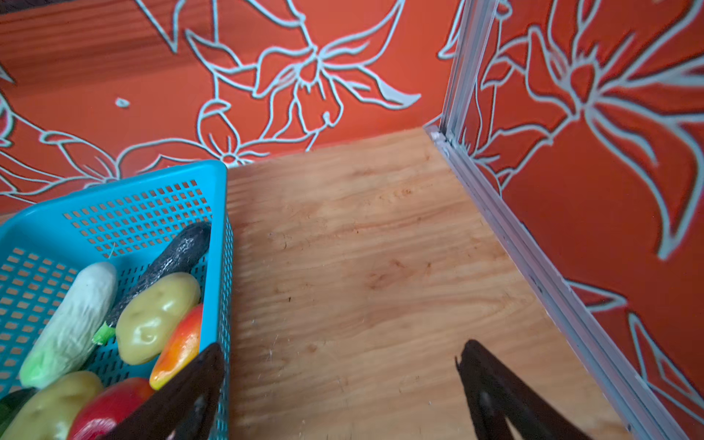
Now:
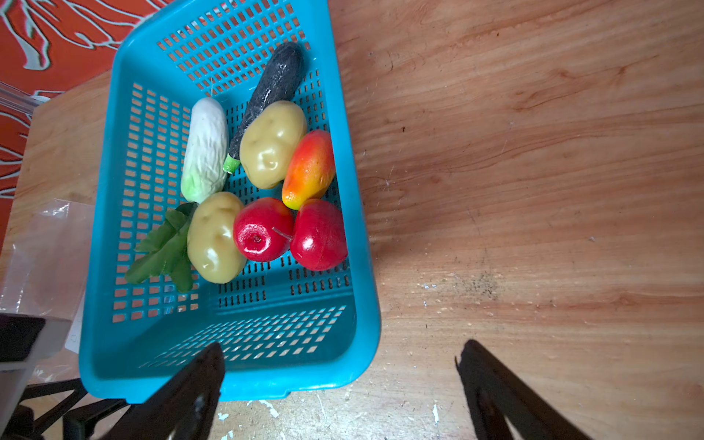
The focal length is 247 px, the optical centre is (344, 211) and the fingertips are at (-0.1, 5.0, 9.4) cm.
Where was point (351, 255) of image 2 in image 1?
out of view
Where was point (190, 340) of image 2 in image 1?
out of view
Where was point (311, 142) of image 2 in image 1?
[196, 316]
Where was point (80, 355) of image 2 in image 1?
out of view
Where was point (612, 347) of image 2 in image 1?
out of view
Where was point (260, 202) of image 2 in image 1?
[121, 386]
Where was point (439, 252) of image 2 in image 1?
[312, 431]
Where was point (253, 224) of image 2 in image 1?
[99, 419]
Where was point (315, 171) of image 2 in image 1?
[193, 346]
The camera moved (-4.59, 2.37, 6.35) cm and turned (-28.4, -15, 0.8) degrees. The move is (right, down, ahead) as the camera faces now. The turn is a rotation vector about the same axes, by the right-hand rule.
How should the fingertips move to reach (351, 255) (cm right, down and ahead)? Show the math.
Match in image 1: out of view, so can't triangulate
Depth ≈ 14.7 cm
Right of the camera ≈ 0.5 cm
Down from the camera ≈ 2.4 cm
Offset = (right, down, depth) - fingertips = (0.5, 2.4, 14.7) - (-0.1, 5.0, 9.4) = (0.6, -2.6, 5.3) cm
Would closing now pinch that exact spot? no
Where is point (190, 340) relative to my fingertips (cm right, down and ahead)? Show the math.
Match in image 1: out of view, so can't triangulate
Depth ≈ 24.4 cm
Right of the camera ≈ -15.2 cm
Down from the camera ≈ 11.9 cm
Offset = (right, down, depth) - fingertips = (-15.2, 11.9, 24.4) - (-0.1, 5.0, 9.4) = (-15.1, 6.9, 15.0) cm
Would closing now pinch that exact spot? no
